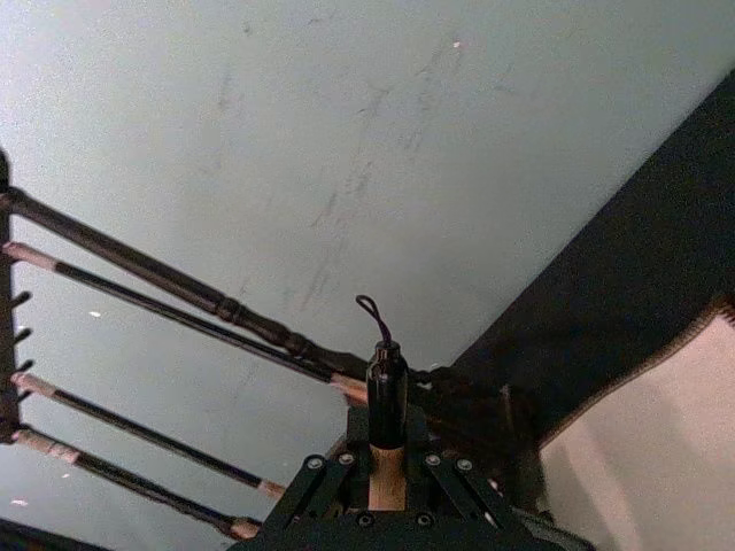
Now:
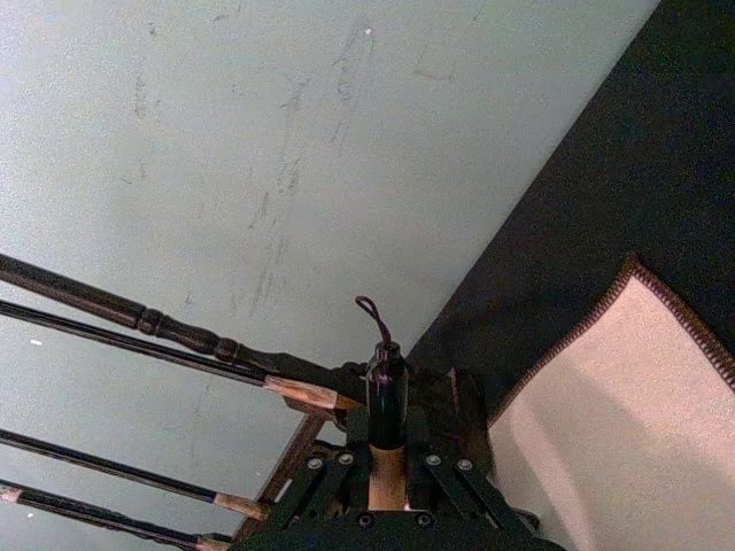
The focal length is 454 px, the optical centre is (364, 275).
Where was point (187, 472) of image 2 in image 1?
[219, 454]
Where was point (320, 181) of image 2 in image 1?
[389, 187]
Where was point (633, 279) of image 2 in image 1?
[718, 319]
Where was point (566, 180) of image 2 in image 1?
[643, 208]
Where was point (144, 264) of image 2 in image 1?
[206, 251]
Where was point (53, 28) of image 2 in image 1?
[155, 22]
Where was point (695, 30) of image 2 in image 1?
out of view
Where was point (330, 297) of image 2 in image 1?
[382, 300]
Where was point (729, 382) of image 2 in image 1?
out of view
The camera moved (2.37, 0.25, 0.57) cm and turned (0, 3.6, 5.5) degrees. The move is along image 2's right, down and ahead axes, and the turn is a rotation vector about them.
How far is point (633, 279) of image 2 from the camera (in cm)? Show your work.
Same point in image 1: (718, 319)
Lens distortion: small
With the camera's turn undone = (718, 319) rotated by (0, -3.6, -5.5) degrees = (677, 286)
Disparity in x = 677 − 633 = 44 px
Pixels from centre = 677 − 364 = 313 px
Depth = (focal length × move right − pixels from centre × move ahead) / disparity = (454 × 2.37 − 313 × 0.57) / 44 = (1075.98 − 178.41) / 44 = 897.57 / 44 = 20.4 cm
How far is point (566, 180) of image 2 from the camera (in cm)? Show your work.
Same point in image 1: (643, 208)
Lens distortion: small
With the camera's turn undone = (643, 208) rotated by (0, -3.6, -5.5) degrees = (598, 186)
Disparity in x = 598 − 566 = 32 px
Pixels from centre = 598 − 364 = 234 px
Depth = (focal length × move right − pixels from centre × move ahead) / disparity = (454 × 2.37 − 234 × 0.57) / 32 = (1075.98 − 133.38) / 32 = 942.6 / 32 = 29.5 cm
